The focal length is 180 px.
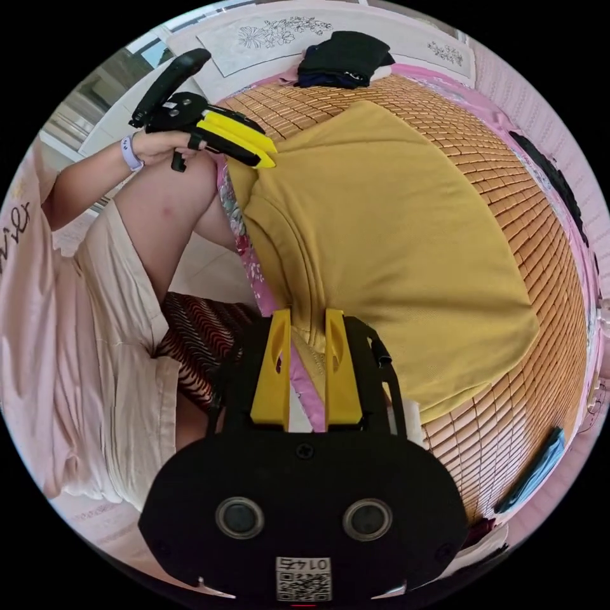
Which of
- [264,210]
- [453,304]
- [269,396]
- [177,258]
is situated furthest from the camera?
[177,258]

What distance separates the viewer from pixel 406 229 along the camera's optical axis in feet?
0.657

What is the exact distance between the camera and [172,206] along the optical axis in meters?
0.249

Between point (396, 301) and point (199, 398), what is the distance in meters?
0.329

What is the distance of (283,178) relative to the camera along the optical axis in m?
0.232

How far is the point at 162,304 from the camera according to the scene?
1.074 ft

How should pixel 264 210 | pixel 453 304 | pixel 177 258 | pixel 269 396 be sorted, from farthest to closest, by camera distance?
pixel 177 258, pixel 264 210, pixel 453 304, pixel 269 396

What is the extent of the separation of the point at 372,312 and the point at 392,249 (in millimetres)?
85

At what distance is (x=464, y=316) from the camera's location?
0.583 ft

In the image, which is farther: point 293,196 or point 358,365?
point 293,196

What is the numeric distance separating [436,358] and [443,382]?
0.036 metres

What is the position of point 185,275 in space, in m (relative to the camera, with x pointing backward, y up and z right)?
(-0.993, 0.229, -0.794)

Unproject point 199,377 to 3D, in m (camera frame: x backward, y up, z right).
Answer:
(-0.262, -0.116, -0.186)

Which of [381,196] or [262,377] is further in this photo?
[381,196]

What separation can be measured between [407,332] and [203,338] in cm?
38.4

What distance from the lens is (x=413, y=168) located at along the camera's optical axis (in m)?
0.206

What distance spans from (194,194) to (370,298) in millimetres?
397

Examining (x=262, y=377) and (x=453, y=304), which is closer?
(x=262, y=377)

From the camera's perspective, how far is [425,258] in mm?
193

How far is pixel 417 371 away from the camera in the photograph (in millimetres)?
180

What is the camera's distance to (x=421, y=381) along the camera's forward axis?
0.585 ft

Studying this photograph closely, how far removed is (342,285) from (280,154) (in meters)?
0.263

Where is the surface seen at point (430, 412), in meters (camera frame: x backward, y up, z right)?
(-0.172, -0.130, 0.159)
